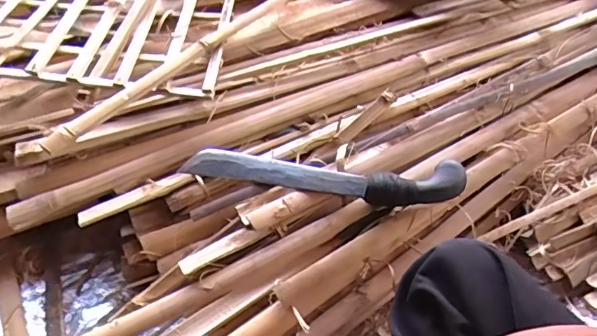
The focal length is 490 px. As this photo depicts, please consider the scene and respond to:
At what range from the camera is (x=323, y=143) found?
73.1 centimetres

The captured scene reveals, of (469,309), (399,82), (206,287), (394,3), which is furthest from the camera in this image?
(394,3)

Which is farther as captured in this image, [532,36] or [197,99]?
[532,36]

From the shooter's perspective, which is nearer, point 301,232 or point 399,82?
point 301,232

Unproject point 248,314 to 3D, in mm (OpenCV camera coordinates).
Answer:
(-64, 188, 628)

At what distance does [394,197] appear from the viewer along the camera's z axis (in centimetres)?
64.0

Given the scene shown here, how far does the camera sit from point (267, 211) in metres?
0.65

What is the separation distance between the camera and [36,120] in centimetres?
71.8

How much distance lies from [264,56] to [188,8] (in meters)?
0.16

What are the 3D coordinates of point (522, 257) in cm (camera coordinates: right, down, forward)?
(32.6, 13.1, 69.1)

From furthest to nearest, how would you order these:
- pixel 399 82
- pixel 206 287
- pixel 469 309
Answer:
pixel 399 82 > pixel 206 287 > pixel 469 309

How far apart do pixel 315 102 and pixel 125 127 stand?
0.932ft

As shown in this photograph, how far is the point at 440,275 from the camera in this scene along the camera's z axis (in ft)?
1.54

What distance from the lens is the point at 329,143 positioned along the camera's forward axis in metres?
0.73

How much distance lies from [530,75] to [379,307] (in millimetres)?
459

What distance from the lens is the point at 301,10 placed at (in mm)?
875

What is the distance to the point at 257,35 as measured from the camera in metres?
0.83

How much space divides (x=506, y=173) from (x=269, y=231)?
358 millimetres

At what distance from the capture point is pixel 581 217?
0.67 metres

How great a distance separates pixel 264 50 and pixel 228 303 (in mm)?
428

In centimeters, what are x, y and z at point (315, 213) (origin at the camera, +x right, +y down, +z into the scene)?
(2.4, 6.3, 67.4)

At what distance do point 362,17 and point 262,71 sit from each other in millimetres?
213

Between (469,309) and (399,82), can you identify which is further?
(399,82)
